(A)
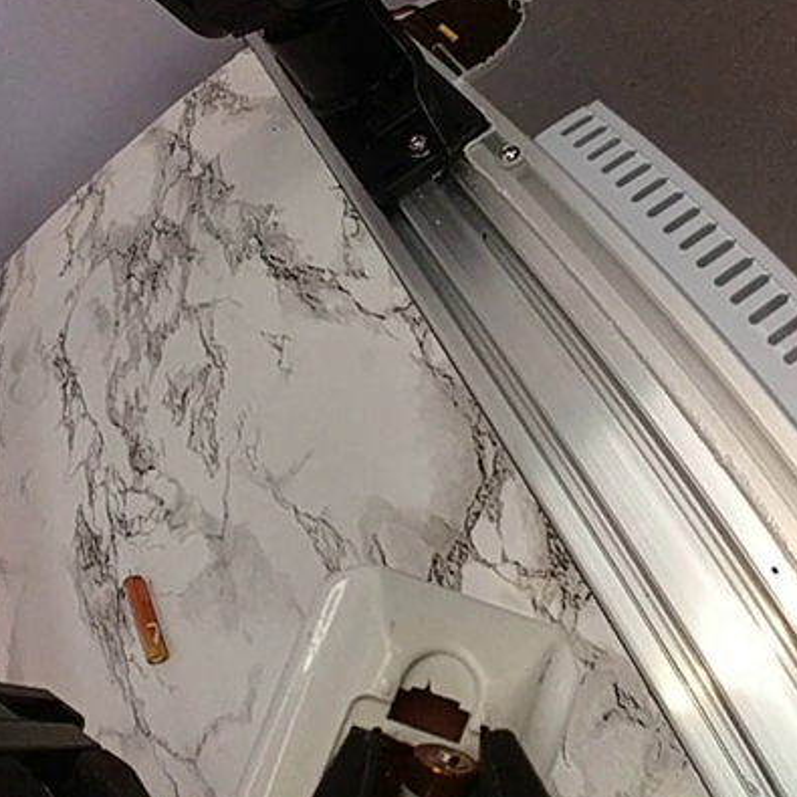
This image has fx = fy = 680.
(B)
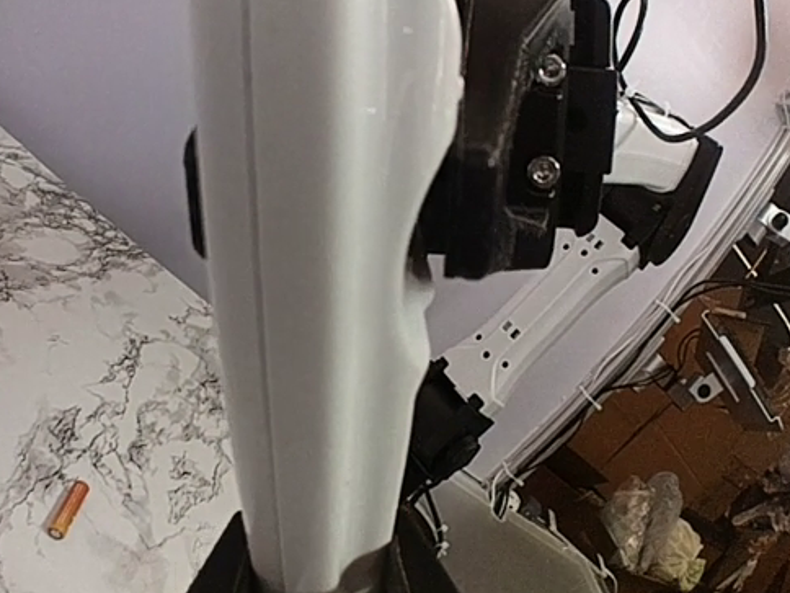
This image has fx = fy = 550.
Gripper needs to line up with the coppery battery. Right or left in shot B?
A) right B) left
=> B)
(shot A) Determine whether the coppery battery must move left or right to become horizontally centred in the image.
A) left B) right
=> B)
